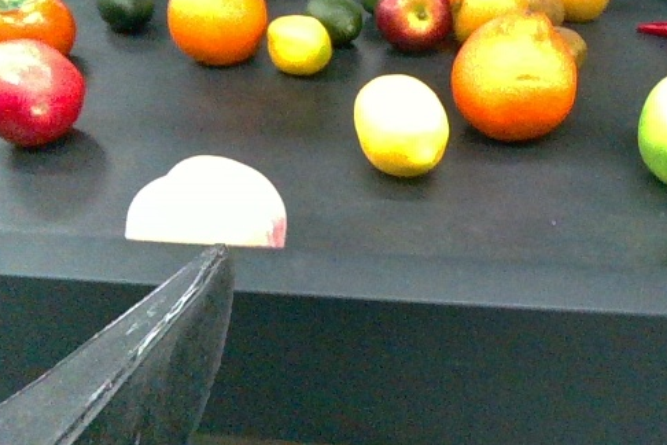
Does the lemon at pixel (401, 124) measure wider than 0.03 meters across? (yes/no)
yes
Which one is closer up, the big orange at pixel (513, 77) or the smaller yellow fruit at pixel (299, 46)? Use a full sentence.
Of the two, the big orange at pixel (513, 77) and the smaller yellow fruit at pixel (299, 46), the one nearest the camera is the big orange.
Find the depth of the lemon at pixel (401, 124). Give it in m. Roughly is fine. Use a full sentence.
Measured from the camera, the lemon at pixel (401, 124) is 0.37 meters away.
